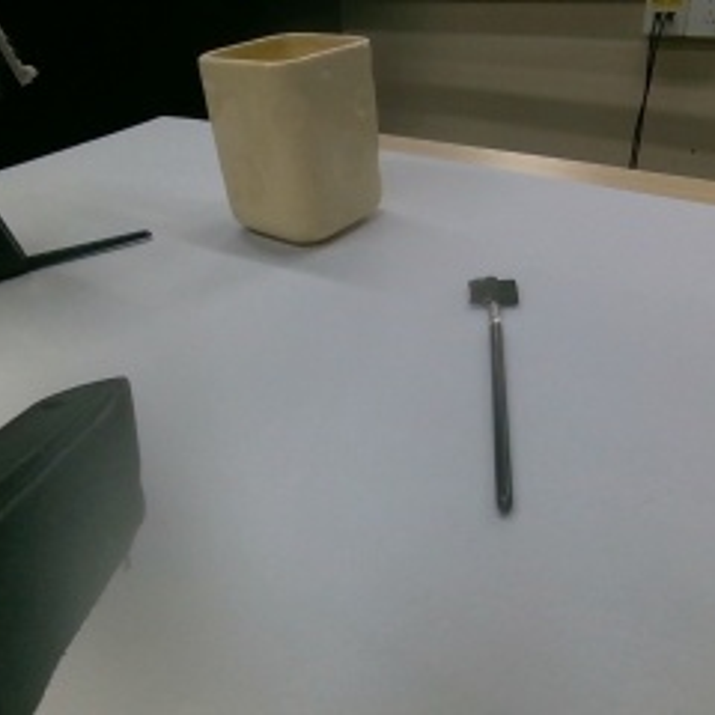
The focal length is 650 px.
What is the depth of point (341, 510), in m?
0.226
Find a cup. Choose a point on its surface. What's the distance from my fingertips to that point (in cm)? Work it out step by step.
Where the fingertips would meet: at (443, 405), depth ≈ 11.2 cm
Cup: at (290, 87), depth ≈ 34.7 cm
Ahead = object depth - fingertip depth = 34.7 - 11.2 = 23.5 cm
Right of the fingertips ≈ -6.3 cm
Down from the fingertips ≈ -15.4 cm
Straight-line distance = √(ahead² + right² + down²) = √(23.5² + (-6.3)² + (-15.4)²) = 28.8 cm
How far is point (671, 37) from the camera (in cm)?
130.9
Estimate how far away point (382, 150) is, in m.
0.613
